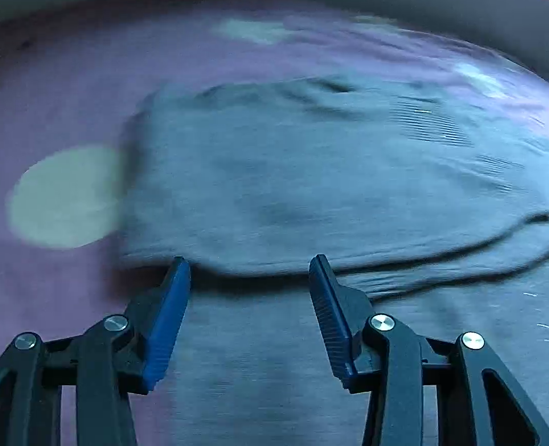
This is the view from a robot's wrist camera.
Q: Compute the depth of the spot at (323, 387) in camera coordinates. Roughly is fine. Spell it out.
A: Five inches
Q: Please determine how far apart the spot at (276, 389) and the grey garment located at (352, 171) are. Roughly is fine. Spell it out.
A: Six inches
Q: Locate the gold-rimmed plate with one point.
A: Gold-rimmed plate not found
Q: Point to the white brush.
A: No white brush in view
